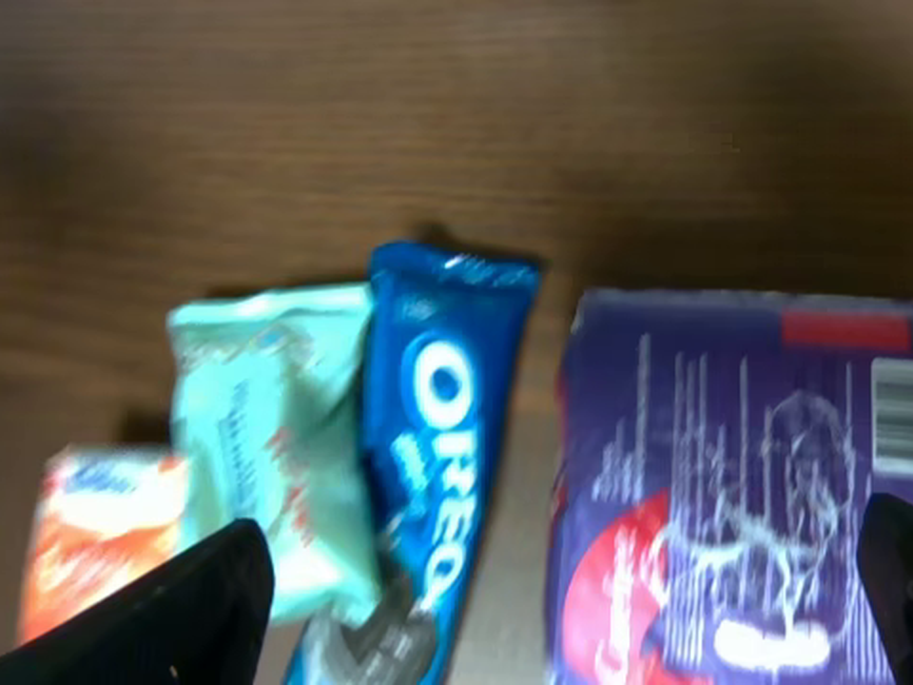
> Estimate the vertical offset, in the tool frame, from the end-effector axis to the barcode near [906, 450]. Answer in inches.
down 1.1 in
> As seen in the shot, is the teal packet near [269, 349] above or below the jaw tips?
above
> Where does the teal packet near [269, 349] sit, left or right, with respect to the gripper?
left
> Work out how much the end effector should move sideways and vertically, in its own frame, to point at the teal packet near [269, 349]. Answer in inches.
left 3.9 in and down 0.9 in
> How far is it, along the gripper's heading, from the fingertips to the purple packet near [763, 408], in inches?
about 3.2 in
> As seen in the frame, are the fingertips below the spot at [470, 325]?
yes
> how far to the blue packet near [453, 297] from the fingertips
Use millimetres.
about 139 mm
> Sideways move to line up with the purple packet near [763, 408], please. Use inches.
right 2.4 in
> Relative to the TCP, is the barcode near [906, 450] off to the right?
yes
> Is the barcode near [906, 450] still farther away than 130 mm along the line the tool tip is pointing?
no
